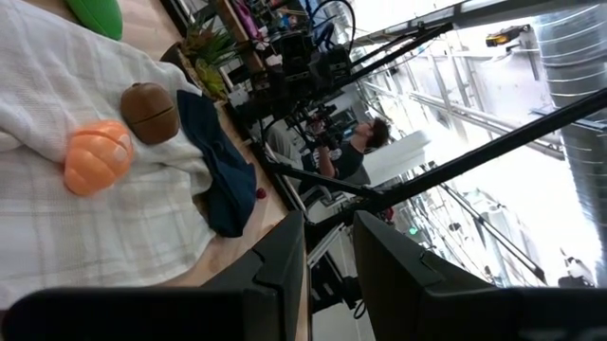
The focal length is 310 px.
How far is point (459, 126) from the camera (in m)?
4.274
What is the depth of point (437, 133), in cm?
445.9
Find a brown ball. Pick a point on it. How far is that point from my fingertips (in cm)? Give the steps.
Where the fingertips would meet: at (333, 227), depth ~ 11.0 cm
Brown ball: at (148, 110), depth ~ 32.1 cm
Ahead = object depth - fingertip depth = 32.1 - 11.0 = 21.1 cm
Right of the fingertips ~ -17.5 cm
Down from the fingertips ~ -8.5 cm
Total distance = sqrt(ahead**2 + right**2 + down**2) = sqrt(21.1**2 + (-17.5)**2 + (-8.5)**2) = 28.7 cm
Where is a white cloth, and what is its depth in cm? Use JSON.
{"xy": [125, 237], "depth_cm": 27.0}
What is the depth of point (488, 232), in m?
4.254
